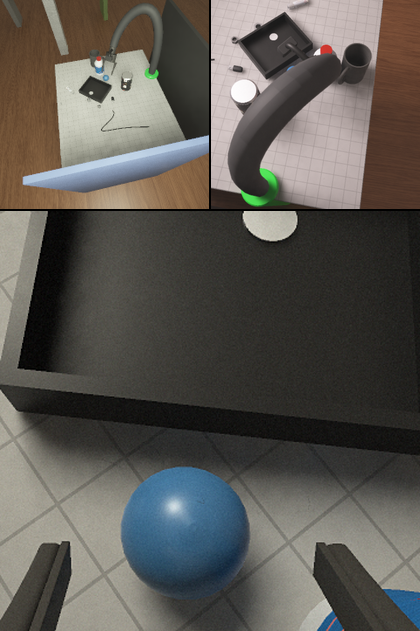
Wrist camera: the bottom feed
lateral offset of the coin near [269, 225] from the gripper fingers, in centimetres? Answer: 4.2 cm to the right.
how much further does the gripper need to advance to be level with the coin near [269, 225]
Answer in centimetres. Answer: 12.2 cm.
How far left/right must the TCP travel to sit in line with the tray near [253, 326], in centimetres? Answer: 3.3 cm to the right.
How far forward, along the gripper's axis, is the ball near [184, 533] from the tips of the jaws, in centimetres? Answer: 1.7 cm.
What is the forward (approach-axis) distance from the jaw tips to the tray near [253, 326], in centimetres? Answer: 9.7 cm.
